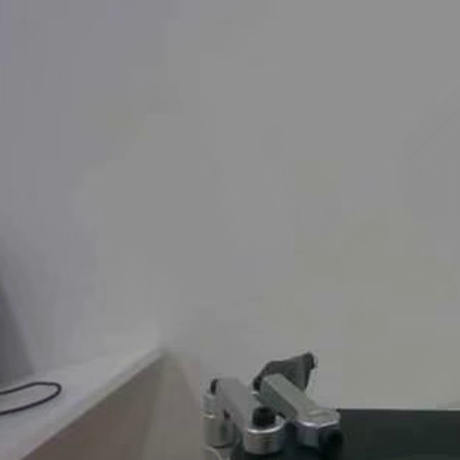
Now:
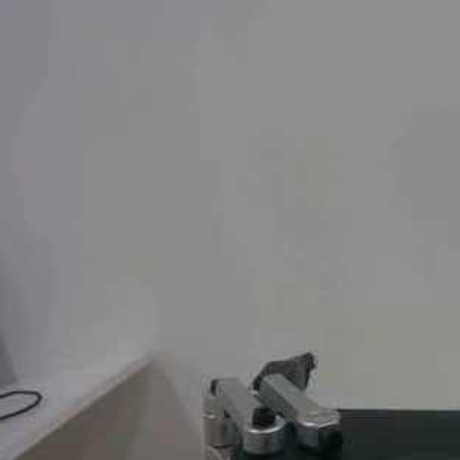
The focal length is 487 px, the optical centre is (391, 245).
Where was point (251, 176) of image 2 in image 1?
[262, 172]
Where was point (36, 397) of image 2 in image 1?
[56, 388]
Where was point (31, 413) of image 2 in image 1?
[52, 403]
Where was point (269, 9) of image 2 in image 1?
[279, 8]
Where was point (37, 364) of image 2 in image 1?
[55, 356]
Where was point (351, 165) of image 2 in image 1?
[360, 161]
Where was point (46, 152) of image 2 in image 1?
[61, 149]
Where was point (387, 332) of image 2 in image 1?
[395, 324]
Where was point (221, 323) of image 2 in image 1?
[233, 316]
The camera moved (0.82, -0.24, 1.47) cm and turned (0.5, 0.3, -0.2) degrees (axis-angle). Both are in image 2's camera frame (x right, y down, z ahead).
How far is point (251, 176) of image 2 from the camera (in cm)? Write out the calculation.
Match in image 1: (262, 172)
Lens distortion: small
With the camera's turn undone = (262, 172) rotated by (-0.5, -0.3, 0.2) degrees = (260, 176)
Disparity in x = 260 - 251 = 9 px, too small to triangulate
Depth ≈ 68.7 cm
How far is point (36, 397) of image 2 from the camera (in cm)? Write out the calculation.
Match in image 1: (56, 388)
Lens distortion: too large to triangulate
Depth ≈ 62.2 cm
